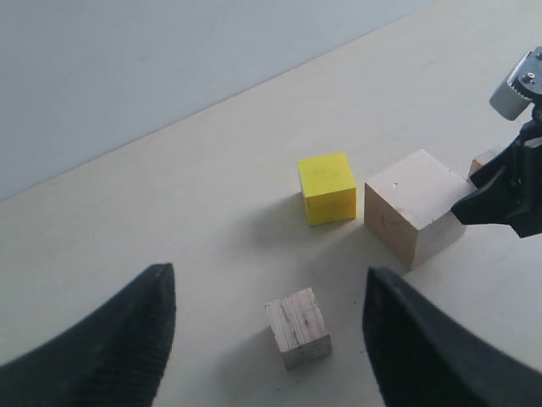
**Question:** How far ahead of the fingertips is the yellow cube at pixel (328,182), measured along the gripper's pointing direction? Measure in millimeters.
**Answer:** Still 351 mm.

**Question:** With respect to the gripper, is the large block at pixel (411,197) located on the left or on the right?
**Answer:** Right, no doubt.

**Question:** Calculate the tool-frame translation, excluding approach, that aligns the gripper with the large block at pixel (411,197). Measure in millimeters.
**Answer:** The sideways and vertical offset from the gripper's axis to the large block at pixel (411,197) is 143 mm to the right and 90 mm down.

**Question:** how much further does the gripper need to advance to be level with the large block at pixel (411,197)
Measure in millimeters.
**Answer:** 294 mm or so.

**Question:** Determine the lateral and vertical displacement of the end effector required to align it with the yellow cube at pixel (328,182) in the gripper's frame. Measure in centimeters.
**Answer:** Go 6.7 cm to the right and 9.5 cm down.

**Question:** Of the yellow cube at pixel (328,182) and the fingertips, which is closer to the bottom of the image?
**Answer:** The fingertips are nearer the bottom of the image than the yellow cube at pixel (328,182).

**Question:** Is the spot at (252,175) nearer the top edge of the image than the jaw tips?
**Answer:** Yes.

